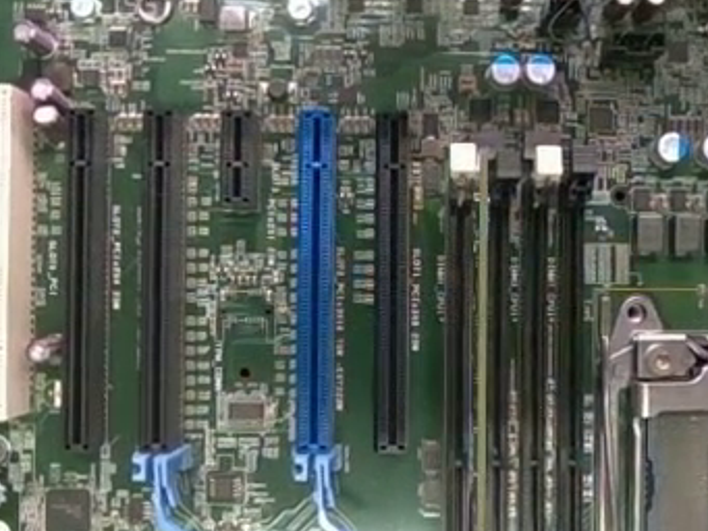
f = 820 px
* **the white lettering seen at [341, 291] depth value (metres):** 0.227
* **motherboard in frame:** Yes
